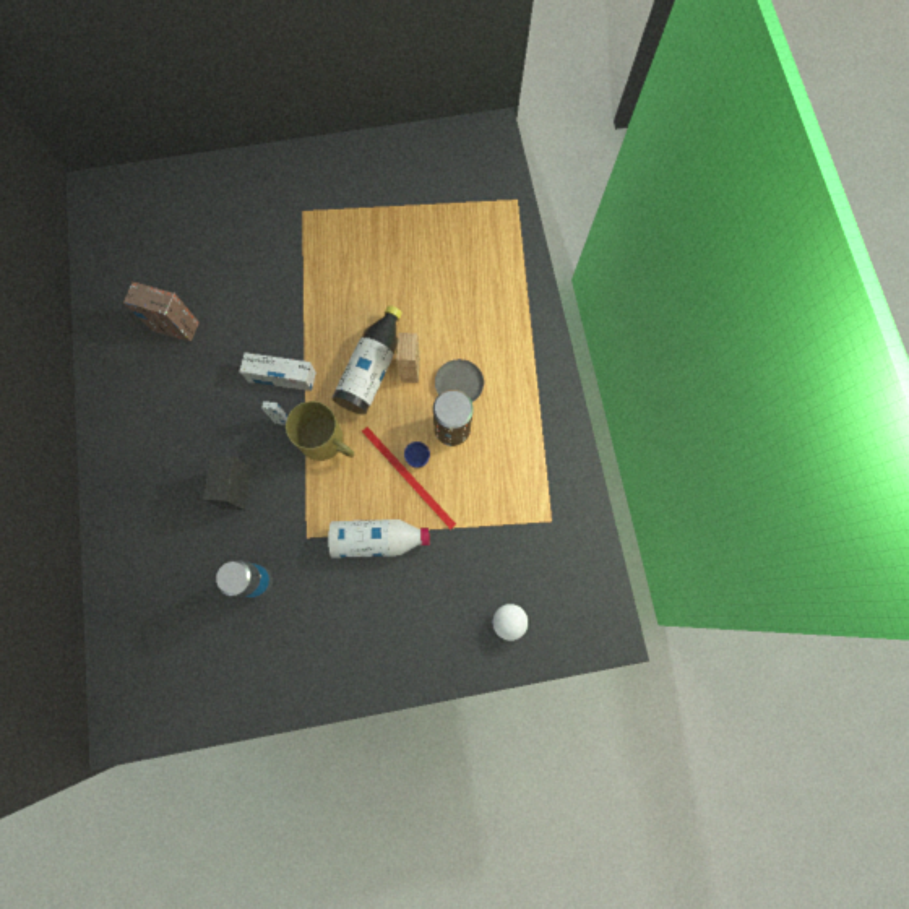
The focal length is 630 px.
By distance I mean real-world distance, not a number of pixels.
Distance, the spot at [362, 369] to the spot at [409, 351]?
96 millimeters
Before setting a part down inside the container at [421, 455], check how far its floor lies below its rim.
19 millimeters
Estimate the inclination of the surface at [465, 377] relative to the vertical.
89°
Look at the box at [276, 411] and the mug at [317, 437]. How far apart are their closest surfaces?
25 millimeters
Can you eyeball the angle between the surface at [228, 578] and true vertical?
90°
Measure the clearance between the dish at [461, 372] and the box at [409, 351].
30 millimeters
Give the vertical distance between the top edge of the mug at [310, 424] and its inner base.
87 millimeters
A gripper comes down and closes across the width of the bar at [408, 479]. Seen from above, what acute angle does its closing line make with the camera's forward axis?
48°
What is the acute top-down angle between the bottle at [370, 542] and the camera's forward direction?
86°
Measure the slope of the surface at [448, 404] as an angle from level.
0°
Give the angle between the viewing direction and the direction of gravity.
14°
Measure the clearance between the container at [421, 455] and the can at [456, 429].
26 millimeters
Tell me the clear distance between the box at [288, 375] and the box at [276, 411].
57 millimeters
